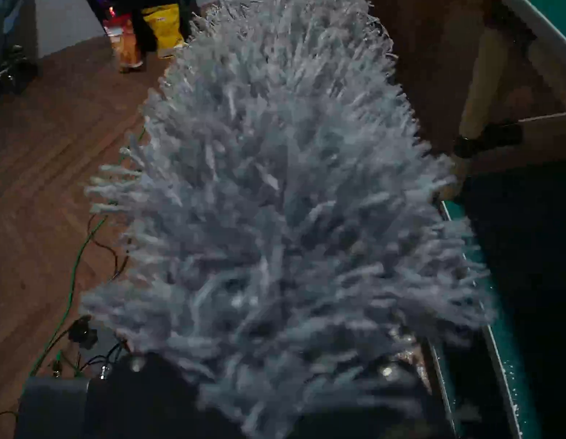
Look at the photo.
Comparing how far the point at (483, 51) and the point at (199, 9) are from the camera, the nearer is the point at (483, 51).
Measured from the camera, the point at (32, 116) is 1.73 m away.
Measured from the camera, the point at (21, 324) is 1.06 m away.
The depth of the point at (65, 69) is 1.96 m.
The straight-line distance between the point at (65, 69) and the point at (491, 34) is 2.38 m.
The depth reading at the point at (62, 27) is 2.05 m.
